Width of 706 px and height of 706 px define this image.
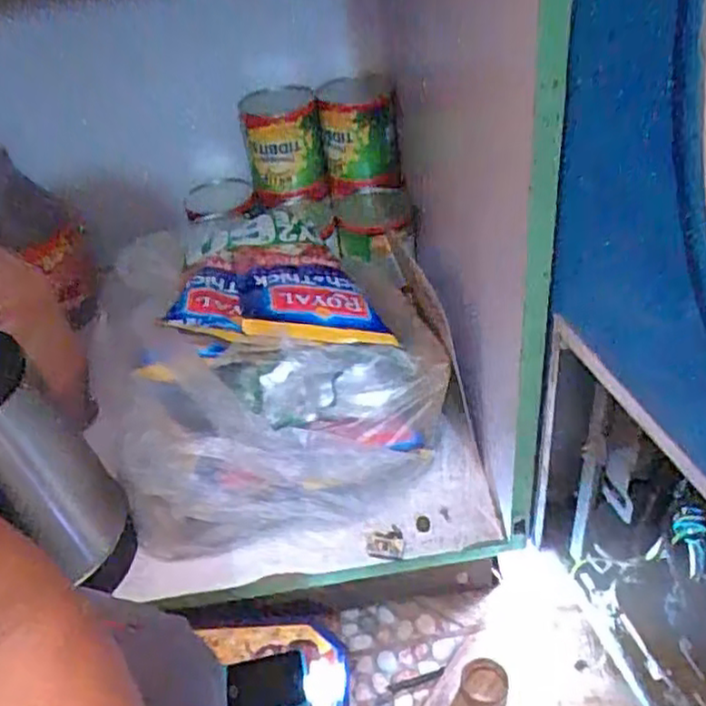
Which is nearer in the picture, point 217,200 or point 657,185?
point 657,185

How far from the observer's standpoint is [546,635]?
2.226ft

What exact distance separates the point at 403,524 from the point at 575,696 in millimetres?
217

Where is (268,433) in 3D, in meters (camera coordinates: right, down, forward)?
(-0.072, 0.068, 0.598)

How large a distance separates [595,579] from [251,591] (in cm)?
30.7

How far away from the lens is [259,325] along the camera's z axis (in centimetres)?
65.4

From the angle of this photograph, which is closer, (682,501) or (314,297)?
(682,501)

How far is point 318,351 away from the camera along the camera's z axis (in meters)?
0.657

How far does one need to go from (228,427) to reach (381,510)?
164mm

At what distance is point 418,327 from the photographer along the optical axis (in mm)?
692

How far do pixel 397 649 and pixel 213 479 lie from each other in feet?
0.838

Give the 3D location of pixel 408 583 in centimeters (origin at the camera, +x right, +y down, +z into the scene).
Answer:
(5.8, 23.7, 72.3)

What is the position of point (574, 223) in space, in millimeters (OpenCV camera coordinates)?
(138, -80, 436)

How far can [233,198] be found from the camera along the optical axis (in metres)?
1.069

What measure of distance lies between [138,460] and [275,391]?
0.134 m

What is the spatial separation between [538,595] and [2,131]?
894 millimetres

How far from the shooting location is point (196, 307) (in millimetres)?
670

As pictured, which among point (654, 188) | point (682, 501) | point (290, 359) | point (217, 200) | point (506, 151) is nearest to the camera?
point (654, 188)

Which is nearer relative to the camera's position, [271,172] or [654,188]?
[654,188]

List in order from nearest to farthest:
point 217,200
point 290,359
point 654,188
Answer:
point 654,188, point 290,359, point 217,200

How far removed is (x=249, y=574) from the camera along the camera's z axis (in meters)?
0.644

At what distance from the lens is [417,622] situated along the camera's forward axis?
0.697 meters

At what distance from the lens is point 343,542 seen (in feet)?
2.159
